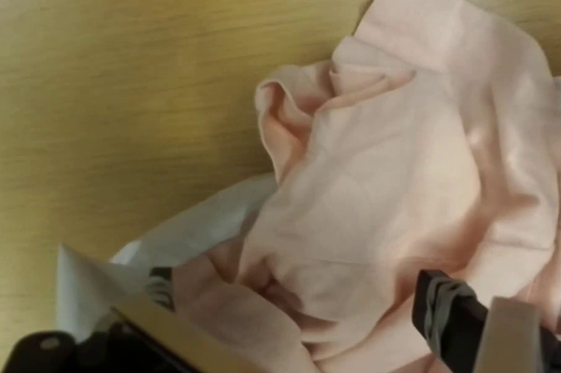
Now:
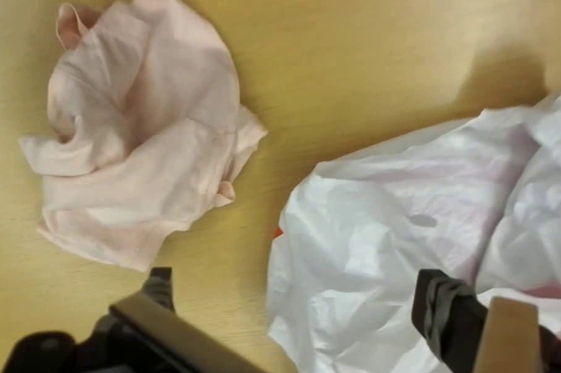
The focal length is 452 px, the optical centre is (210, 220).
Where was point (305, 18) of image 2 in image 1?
out of view
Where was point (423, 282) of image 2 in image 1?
on the gripper
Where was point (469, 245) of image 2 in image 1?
hidden
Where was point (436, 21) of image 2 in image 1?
out of view
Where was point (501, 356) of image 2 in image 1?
on the gripper
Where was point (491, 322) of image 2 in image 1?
on the gripper
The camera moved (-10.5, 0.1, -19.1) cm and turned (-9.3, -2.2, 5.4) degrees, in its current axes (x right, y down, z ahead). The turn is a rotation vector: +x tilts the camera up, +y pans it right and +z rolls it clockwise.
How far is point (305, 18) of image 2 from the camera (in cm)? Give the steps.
Match in image 1: out of view, so can't triangulate
Depth by eye: about 36.7 cm
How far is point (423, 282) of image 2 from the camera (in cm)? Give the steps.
Match in image 1: it moves with the camera, so can't triangulate
Depth by eye: about 15.6 cm
